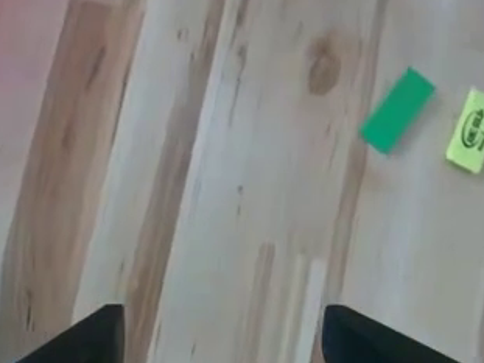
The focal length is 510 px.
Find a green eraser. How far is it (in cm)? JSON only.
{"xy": [397, 112], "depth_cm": 29.4}
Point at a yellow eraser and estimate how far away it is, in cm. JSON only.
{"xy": [478, 131], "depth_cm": 29.4}
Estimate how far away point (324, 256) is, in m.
0.285
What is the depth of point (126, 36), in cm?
29.0
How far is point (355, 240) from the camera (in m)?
0.287
